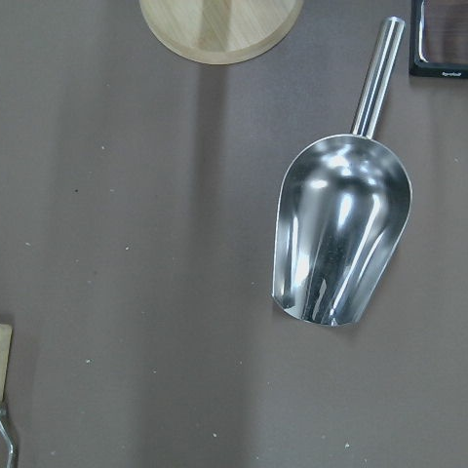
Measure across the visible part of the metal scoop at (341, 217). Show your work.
Actual size ≈ 23.0 cm
Opposite edges: (320, 323), (378, 33)
Size in pixels = sqrt((378 - 320)^2 + (323 - 33)^2) = 296 px
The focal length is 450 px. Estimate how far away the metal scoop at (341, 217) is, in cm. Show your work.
Depth = focal length * actual size / size in pixels = 450 * 23.0 / 296 = 35.0 cm
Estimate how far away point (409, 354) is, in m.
0.360
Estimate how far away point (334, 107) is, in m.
0.394
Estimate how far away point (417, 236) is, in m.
0.375
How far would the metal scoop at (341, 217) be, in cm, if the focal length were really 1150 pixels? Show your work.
Depth = focal length * actual size / size in pixels = 1150 * 23.0 / 296 = 89.4 cm
